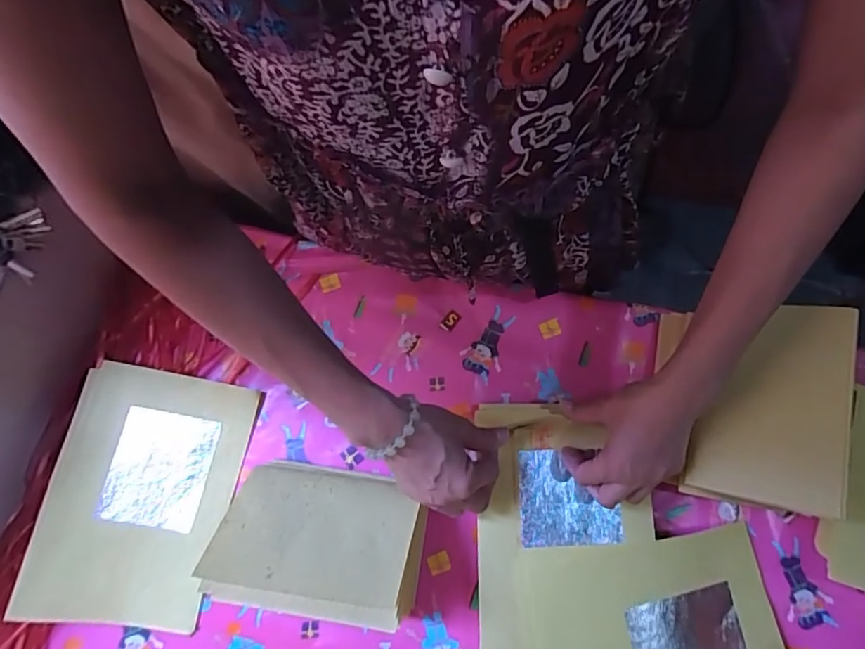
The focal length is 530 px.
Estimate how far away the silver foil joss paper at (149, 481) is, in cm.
53.4
